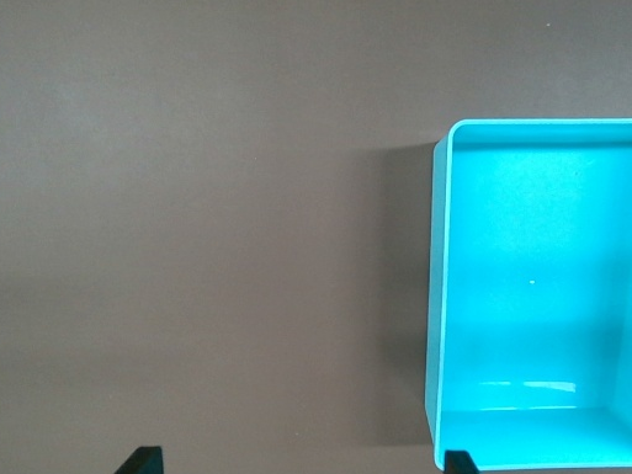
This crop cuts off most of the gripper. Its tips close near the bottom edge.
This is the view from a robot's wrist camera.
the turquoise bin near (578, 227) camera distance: 19.8 inches
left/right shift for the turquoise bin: right: 10.5 inches
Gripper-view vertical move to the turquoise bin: up
